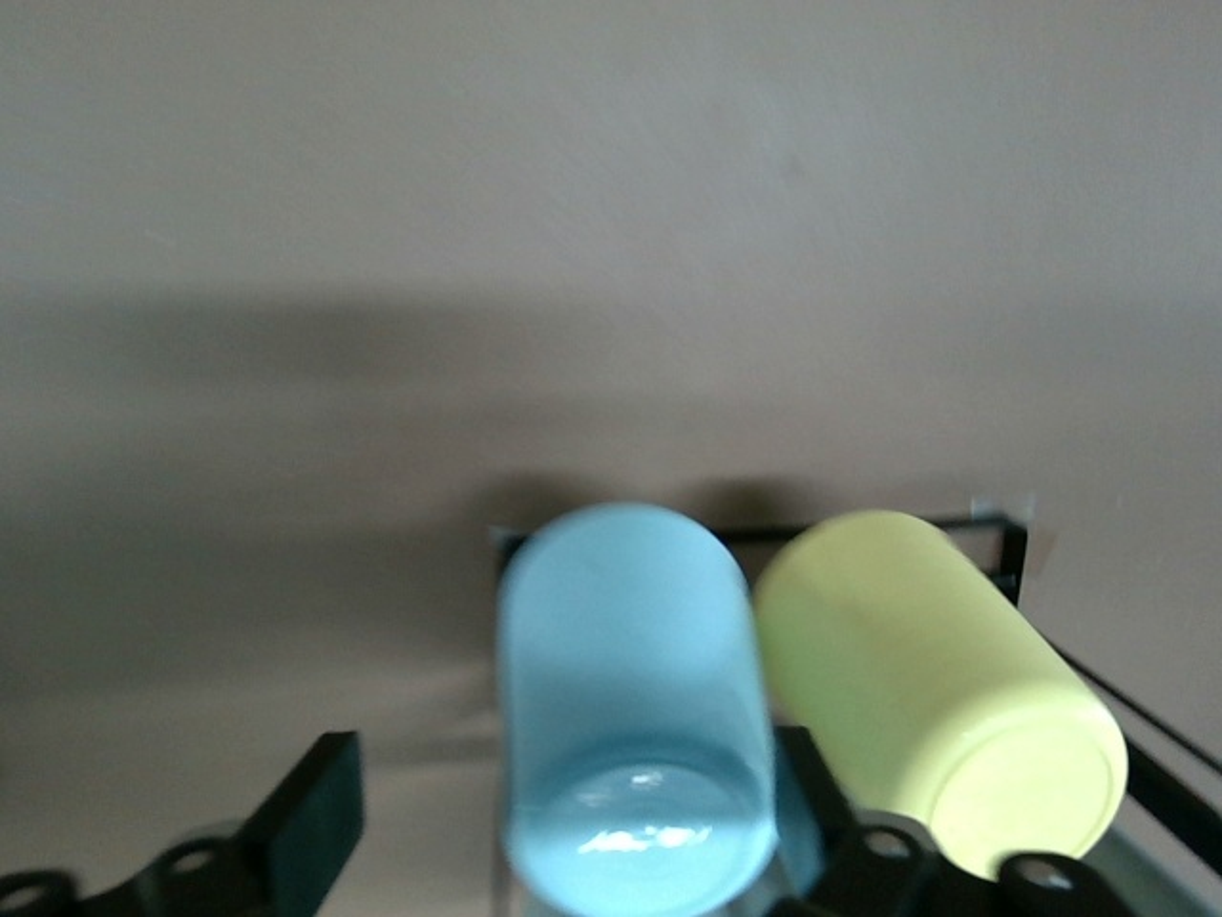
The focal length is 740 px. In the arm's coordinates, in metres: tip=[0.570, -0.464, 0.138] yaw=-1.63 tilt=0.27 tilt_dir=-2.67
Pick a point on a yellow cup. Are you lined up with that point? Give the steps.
Yellow cup: at (938, 702)
Where the gripper would land: (570, 746)
Offset right in the picture ≈ 0.084 m
Offset up in the picture ≈ 0.004 m
Picture right, in the arm's axes = (cos(yaw), sin(yaw)) = (cos(-1.63), sin(-1.63)) = (-0.059, -0.998)
Picture up, in the arm's axes = (-sin(yaw), cos(yaw)) = (0.998, -0.059)
Move = offset right × picture right + offset up × picture up = 0.084 × (-0.059, -0.998) + 0.004 × (0.998, -0.059) = (-0.001, -0.084) m
New position = tip + move = (0.570, -0.464) + (-0.001, -0.084) = (0.569, -0.548) m
Distance to move = √((-0.001)² + (-0.084)²) = 0.084 m
Lined up (within 0.02 m)? 0.084 ≥ 0.02, so no
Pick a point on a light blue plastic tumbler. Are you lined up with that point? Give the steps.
Light blue plastic tumbler: at (632, 717)
Where the gripper would land: (570, 746)
Offset right in the picture ≈ 0.014 m
Offset up in the picture ≈ 0.009 m
Picture right, in the arm's axes = (cos(yaw), sin(yaw)) = (cos(-1.63), sin(-1.63)) = (-0.059, -0.998)
Picture up, in the arm's axes = (-sin(yaw), cos(yaw)) = (0.998, -0.059)
Move = offset right × picture right + offset up × picture up = 0.014 × (-0.059, -0.998) + 0.009 × (0.998, -0.059) = (0.008, -0.015) m
New position = tip + move = (0.570, -0.464) + (0.008, -0.015) = (0.578, -0.479) m
Distance to move = √(0.008² + (-0.015)²) = 0.017 m
Lined up (within 0.02 m)? 0.017 < 0.02, so yes
